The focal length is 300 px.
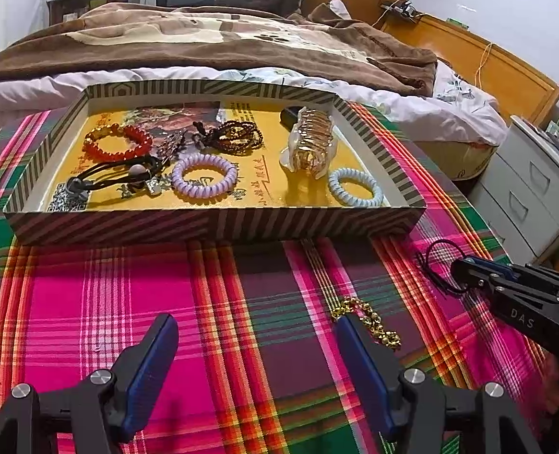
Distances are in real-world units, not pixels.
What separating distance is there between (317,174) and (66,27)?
41.58 inches

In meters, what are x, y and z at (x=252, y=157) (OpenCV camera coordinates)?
(-0.025, -0.066, 0.272)

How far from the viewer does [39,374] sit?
0.11m

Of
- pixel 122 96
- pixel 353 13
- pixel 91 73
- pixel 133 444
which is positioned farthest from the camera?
pixel 353 13

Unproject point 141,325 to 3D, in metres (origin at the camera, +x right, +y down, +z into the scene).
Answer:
(-0.078, 0.055, 0.147)

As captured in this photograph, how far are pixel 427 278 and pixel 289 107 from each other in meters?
0.24

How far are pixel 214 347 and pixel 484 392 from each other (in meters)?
0.13

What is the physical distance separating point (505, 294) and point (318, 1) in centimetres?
258.3

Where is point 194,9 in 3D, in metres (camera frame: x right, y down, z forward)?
(-0.484, -1.328, 1.377)

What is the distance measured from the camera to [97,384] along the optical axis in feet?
0.21

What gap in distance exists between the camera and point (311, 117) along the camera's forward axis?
255 mm

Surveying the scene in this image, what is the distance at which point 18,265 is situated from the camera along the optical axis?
0.14 metres

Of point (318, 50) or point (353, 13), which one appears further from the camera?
point (353, 13)

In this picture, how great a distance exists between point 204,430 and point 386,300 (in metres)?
0.15

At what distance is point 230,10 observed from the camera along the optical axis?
1.47m

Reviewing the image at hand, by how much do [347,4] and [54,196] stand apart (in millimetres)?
2238

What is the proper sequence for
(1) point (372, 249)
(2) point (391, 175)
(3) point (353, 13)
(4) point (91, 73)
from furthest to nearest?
(3) point (353, 13) > (4) point (91, 73) > (2) point (391, 175) > (1) point (372, 249)

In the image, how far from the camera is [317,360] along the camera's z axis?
15.6 centimetres

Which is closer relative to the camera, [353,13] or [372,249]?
[372,249]

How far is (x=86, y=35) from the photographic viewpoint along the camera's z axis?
592 mm

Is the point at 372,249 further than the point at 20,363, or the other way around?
the point at 372,249

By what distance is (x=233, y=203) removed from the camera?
22.5 centimetres

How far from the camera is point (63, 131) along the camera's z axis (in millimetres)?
223
